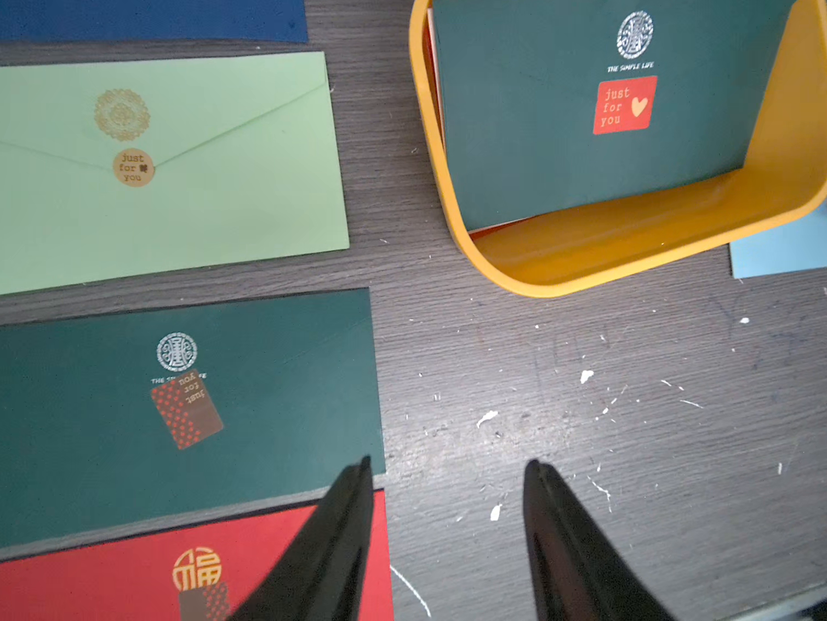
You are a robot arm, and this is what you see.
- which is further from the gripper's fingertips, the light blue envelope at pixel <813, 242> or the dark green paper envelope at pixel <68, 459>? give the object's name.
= light blue envelope
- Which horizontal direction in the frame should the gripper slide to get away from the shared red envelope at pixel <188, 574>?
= right
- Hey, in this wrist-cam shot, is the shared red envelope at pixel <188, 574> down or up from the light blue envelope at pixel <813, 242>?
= down
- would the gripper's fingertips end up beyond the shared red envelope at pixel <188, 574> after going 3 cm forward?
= no
